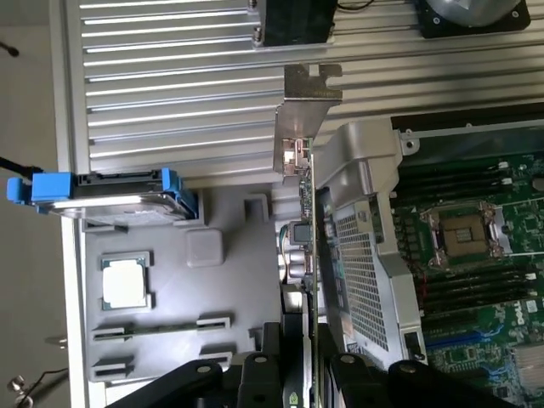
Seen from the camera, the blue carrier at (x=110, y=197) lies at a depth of 9.6 inches.
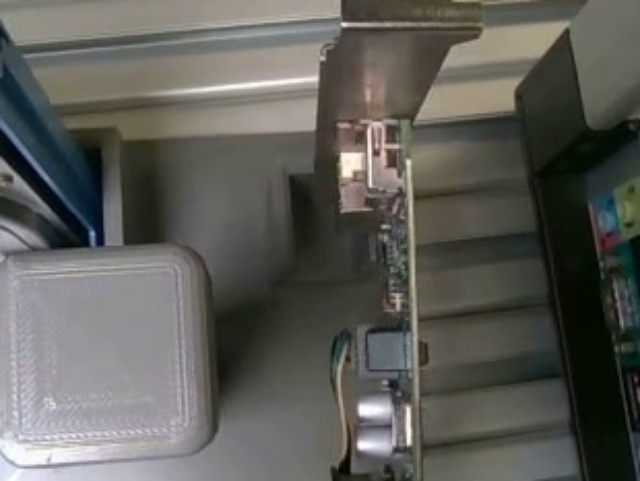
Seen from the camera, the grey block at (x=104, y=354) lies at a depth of 4.2 inches.
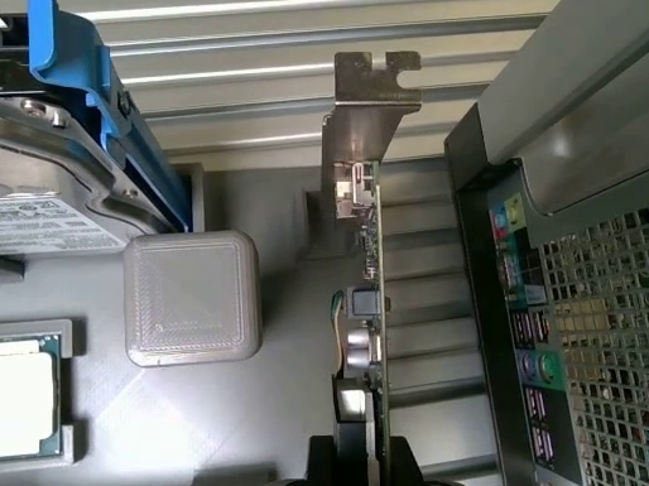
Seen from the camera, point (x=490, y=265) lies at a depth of 9.8 inches.
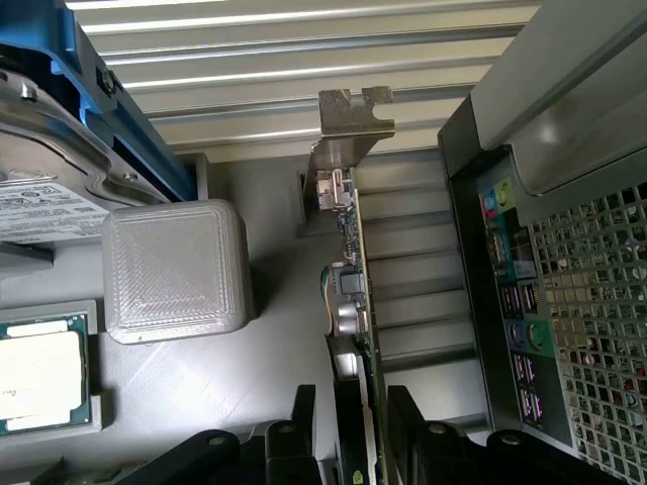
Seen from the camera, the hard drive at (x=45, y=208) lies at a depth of 5.6 inches.
